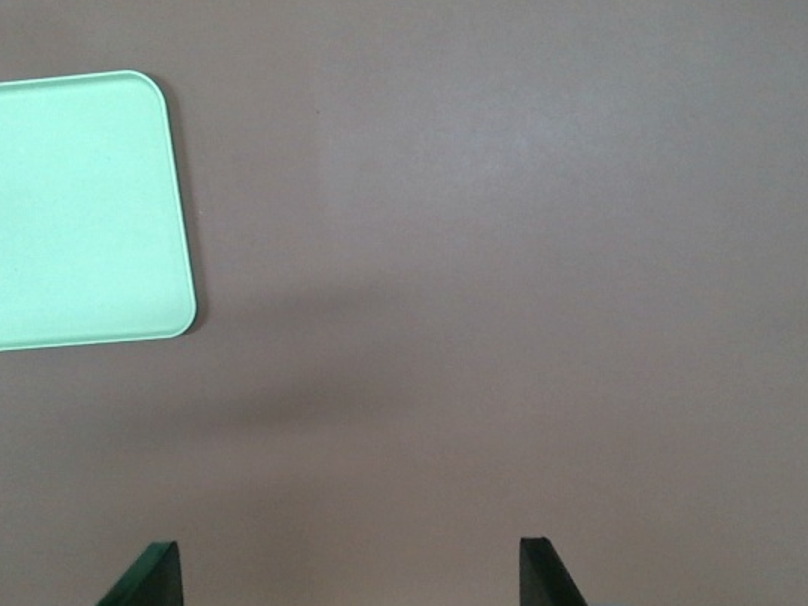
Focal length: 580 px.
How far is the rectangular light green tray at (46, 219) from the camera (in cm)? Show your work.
Real span ≈ 26.7 cm
Edges: (32, 81), (53, 344)
Span in pixels = √((53 − 32)² + (344 − 81)²) = 264 px
Depth = focal length × real span ÷ span in pixels = 580 × 26.7 ÷ 264 = 58.7 cm
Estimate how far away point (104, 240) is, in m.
0.595
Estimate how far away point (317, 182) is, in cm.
57.6
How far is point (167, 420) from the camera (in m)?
0.639
